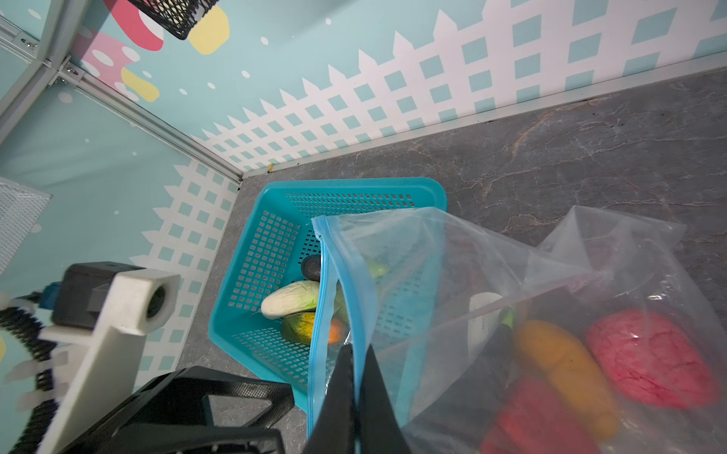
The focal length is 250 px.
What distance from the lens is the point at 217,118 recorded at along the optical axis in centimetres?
60.2

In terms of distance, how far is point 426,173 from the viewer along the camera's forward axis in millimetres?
425

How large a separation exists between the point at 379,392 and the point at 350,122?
1.666ft

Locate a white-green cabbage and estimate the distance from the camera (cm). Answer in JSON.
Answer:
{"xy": [290, 299], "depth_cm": 41.4}

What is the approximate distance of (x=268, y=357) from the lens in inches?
13.64

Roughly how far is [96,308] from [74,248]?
592 mm

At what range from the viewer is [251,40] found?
0.41 metres

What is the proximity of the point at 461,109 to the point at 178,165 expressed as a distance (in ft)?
2.34

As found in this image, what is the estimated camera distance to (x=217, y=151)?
0.73 metres

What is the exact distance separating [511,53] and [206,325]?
2.484ft

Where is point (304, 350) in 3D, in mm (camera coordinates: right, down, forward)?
(-80, 190, 388)

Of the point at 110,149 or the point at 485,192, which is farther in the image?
the point at 110,149

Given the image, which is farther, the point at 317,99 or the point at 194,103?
the point at 194,103

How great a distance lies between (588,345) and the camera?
0.24 metres

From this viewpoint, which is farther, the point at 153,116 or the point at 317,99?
the point at 153,116

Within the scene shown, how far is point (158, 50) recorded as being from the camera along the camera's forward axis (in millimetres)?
458

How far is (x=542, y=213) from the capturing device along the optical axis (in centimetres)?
31.4

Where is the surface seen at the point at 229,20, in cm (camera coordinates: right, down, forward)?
(-19.4, -27.9, 38.5)
